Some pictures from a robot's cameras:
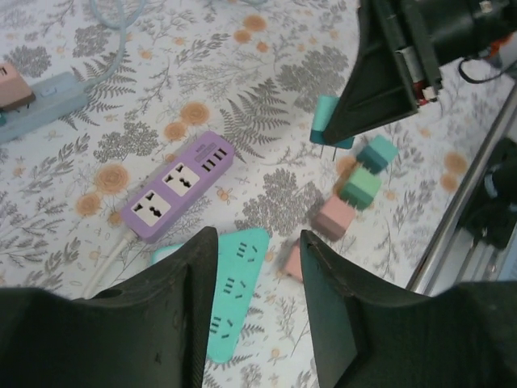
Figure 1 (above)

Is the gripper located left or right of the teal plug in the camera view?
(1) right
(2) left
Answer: 2
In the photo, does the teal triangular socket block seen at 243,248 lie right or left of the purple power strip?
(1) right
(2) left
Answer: 1
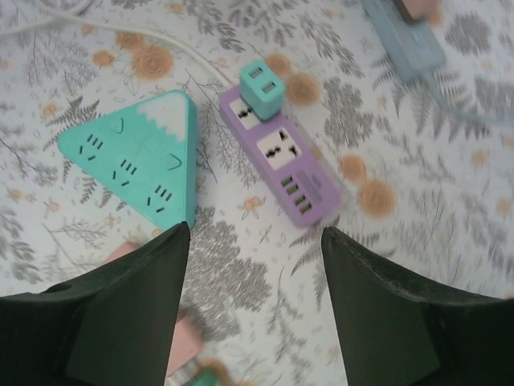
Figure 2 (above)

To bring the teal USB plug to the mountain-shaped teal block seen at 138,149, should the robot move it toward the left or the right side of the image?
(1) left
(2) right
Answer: 1
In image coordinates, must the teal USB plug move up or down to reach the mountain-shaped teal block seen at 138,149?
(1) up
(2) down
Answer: 2
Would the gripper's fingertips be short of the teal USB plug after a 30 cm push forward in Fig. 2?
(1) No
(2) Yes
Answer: 1
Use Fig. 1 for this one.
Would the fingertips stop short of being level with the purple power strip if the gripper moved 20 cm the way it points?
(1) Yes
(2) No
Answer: 2
